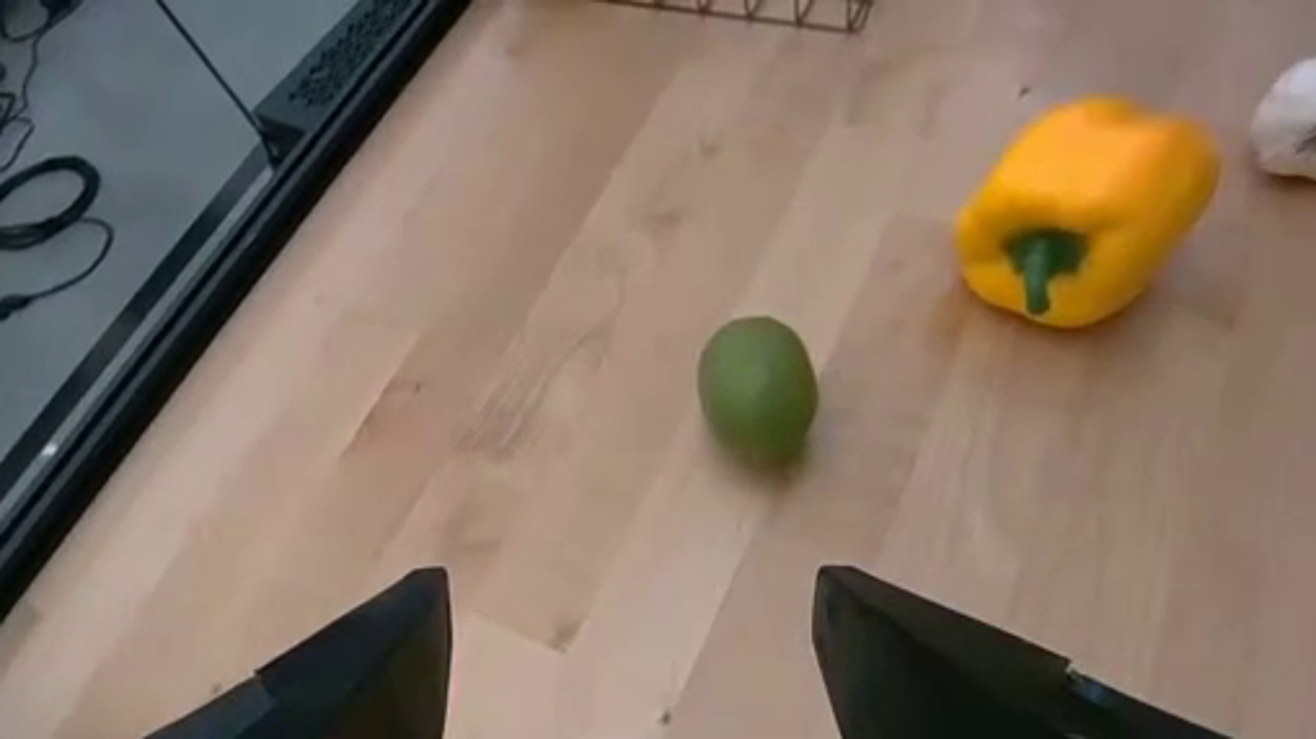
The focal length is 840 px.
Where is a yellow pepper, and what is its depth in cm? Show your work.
Position in the image: (1079, 215)
Opposite edges: (1007, 150), (1160, 265)
Span in the image = sqrt((1160 - 1007)**2 + (265 - 150)**2) = 191 px
Physical span ~ 7.0 cm
Distance = focal length * physical span / span in the image = 840 * 7.0 / 191 = 30.8 cm
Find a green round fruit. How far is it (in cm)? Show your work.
Position in the image: (758, 386)
Opposite edges: (758, 319), (758, 463)
Span in the image = 463 - 319 = 144 px
Physical span ~ 5.7 cm
Distance = focal length * physical span / span in the image = 840 * 5.7 / 144 = 33.2 cm
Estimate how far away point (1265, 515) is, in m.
0.29
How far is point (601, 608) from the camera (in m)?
0.33
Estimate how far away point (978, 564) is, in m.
0.31
